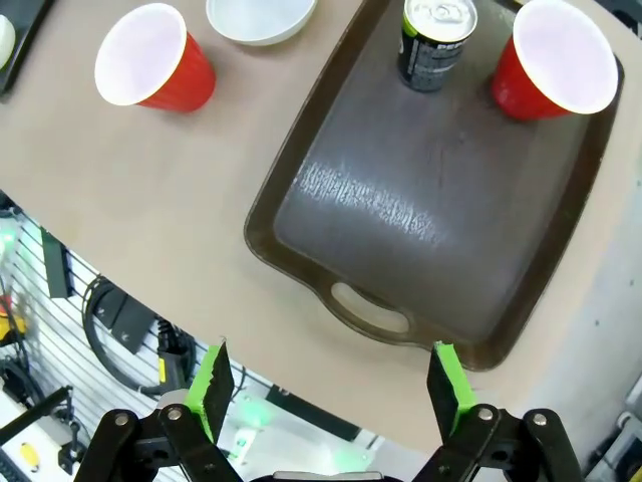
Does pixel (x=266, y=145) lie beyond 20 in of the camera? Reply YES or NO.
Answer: NO
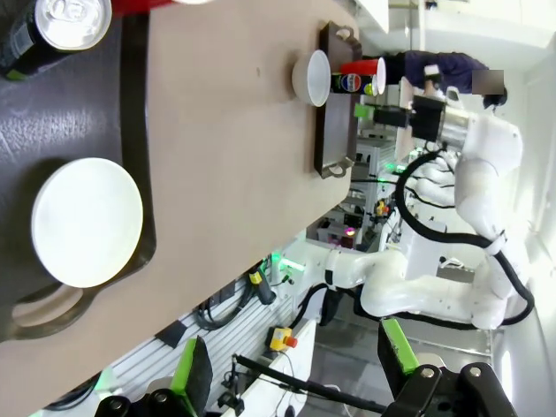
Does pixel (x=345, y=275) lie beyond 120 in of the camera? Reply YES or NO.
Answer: NO
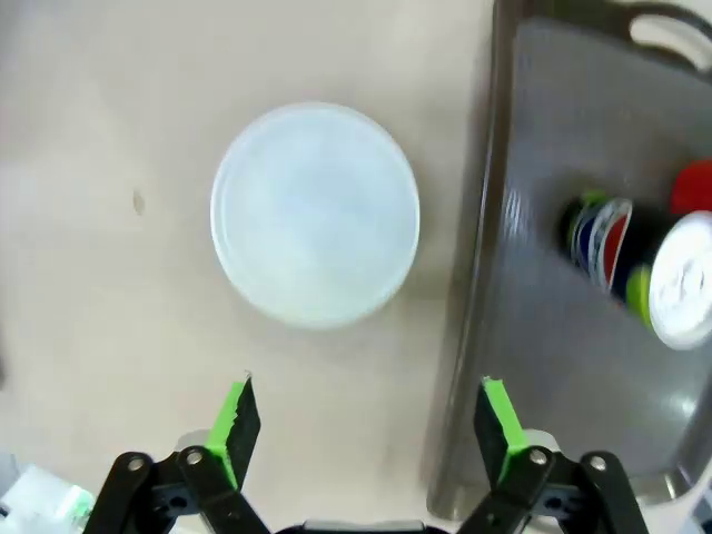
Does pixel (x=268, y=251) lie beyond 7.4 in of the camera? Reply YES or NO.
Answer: YES
